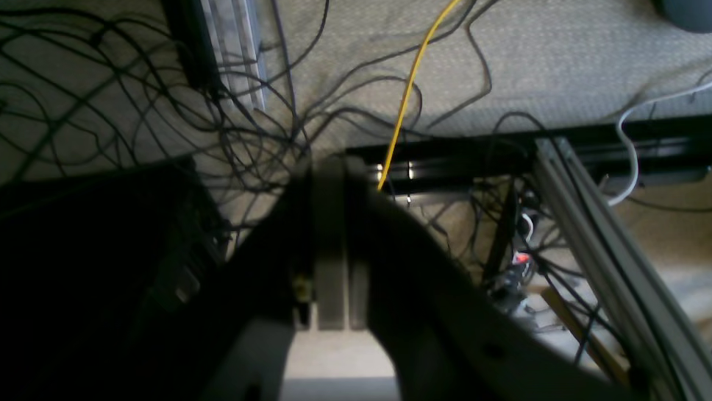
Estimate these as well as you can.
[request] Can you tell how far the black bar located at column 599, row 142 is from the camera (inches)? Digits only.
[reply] 30.0
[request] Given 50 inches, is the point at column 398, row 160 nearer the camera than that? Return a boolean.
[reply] True
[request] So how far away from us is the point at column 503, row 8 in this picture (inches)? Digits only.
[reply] 24.3
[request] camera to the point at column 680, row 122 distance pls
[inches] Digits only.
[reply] 30.2
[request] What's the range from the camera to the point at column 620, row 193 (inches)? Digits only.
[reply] 31.8
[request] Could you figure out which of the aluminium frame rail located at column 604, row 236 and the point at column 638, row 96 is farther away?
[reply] point at column 638, row 96
